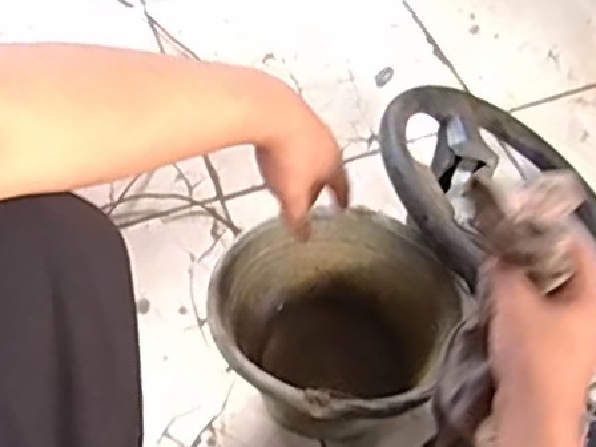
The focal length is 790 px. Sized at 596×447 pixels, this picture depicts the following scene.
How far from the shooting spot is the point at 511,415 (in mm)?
484

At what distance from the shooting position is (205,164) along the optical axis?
1068 millimetres

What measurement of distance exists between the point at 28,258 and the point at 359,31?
88.2 cm

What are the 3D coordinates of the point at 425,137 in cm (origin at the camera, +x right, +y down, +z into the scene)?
(17.2, -11.6, 106.1)

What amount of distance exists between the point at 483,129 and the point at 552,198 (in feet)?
1.493

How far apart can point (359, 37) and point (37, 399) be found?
2.933 feet

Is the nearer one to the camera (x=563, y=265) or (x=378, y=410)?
(x=563, y=265)

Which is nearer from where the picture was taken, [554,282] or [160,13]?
[554,282]

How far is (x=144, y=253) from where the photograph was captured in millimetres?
981

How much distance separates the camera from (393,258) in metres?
0.857

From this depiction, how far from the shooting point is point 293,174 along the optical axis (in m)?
0.597

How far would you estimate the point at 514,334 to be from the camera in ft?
1.678

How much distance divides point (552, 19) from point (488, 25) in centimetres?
10.1

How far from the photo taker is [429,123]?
3.521 feet

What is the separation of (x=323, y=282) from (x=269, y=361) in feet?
0.356

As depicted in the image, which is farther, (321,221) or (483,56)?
(483,56)

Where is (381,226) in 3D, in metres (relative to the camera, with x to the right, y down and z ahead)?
(0.087, 0.003, 0.825)

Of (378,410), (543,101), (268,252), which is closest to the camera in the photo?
(378,410)

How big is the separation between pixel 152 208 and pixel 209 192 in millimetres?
78

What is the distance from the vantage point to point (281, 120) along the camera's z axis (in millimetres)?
544

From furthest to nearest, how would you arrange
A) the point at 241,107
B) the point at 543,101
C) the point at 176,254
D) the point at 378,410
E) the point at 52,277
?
the point at 543,101, the point at 176,254, the point at 378,410, the point at 241,107, the point at 52,277

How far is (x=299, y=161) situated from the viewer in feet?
1.922

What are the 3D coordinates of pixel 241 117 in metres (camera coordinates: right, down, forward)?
(-0.037, -0.070, 0.516)
